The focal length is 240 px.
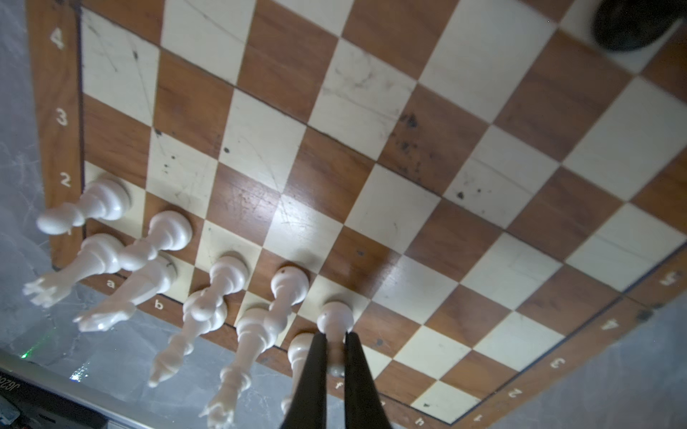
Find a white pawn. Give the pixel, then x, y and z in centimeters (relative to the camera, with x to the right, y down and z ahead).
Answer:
(336, 315), at (0.0, 4.3, 10.3)

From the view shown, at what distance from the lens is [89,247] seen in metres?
0.103

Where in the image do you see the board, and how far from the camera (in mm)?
[409,156], 80 mm

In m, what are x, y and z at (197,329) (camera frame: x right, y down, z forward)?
(-0.060, 0.050, 0.105)

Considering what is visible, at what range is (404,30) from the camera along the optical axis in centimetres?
6.7

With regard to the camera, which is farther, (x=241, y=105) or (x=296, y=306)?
(x=296, y=306)

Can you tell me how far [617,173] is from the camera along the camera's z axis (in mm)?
74

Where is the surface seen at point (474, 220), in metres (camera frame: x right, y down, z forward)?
(0.049, 0.004, 0.085)

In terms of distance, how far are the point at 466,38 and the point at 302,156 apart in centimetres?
5.7

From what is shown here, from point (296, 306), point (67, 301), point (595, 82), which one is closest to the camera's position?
point (595, 82)

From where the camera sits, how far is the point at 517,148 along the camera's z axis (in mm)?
75

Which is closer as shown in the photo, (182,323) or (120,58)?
(120,58)

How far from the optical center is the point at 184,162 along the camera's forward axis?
9.0 cm

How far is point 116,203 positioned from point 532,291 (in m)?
0.166

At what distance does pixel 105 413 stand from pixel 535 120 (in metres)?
0.359

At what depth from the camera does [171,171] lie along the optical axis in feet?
0.303

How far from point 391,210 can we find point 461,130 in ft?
0.107

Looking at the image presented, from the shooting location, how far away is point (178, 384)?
0.179 meters

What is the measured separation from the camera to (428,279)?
0.097m
